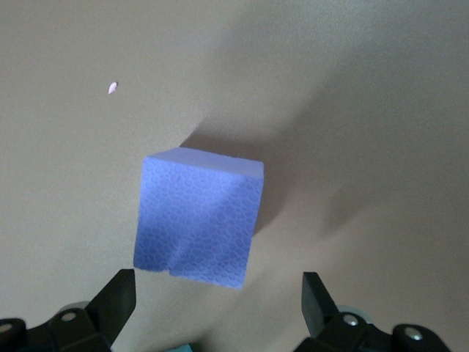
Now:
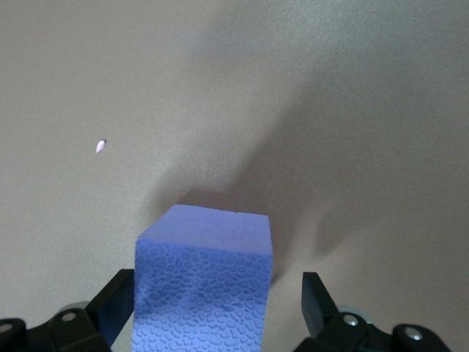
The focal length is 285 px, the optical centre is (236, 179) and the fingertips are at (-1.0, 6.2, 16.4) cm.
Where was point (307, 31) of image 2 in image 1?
out of view
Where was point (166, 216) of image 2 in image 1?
[170, 150]
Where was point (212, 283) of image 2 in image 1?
[208, 200]
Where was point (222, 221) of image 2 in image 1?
[221, 159]
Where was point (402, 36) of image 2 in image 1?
out of view
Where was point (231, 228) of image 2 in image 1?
[229, 163]
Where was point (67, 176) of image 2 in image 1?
[80, 114]
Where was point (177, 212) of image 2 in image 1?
[182, 151]
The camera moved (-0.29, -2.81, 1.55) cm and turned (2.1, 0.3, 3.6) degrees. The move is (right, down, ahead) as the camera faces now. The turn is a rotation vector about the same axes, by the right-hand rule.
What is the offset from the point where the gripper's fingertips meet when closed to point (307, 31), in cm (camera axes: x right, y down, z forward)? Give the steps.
Match in image 1: out of view, so can't triangulate
Depth: about 15.6 cm
Right of the camera = (x - centre x) * depth / focal length = (307 - 236) * 15.6 / 285 = 3.9 cm
Down from the camera = (y - centre y) * depth / focal length = (31 - 179) * 15.6 / 285 = -8.1 cm
Offset = (right, down, depth) - fingertips = (3.9, -8.1, 15.6) - (-1.0, 6.2, 16.4) = (4.9, -14.3, -0.8) cm
If I closed now, would that point be between the fingertips? no
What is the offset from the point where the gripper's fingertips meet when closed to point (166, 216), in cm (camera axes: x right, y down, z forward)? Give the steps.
Match in image 1: (170, 150)
Lens distortion: small
With the camera's turn undone = (170, 150) rotated by (-2.1, -0.3, -3.6) degrees = (167, 165)
Disparity in y = 165 - 216 = -51 px
Pixels from centre = 165 - 179 = -14 px
Depth = (focal length * move down - pixels from centre * move ahead) / disparity = (285 * (-2.81) - (-14) * 1.55) / (-51) = (-800.85 - (-21.7)) / (-51) = -779.15 / (-51) = 15.3 cm
Right of the camera = (x - centre x) * depth / focal length = (166 - 236) * 15.3 / 285 = -3.8 cm
Down from the camera = (y - centre y) * depth / focal length = (216 - 179) * 15.3 / 285 = 2.0 cm
Offset = (right, down, depth) - fingertips = (-3.8, 2.0, 15.3) - (-1.0, 6.2, 16.4) = (-2.8, -4.2, -1.1) cm
If I closed now, would that point be between the fingertips? no
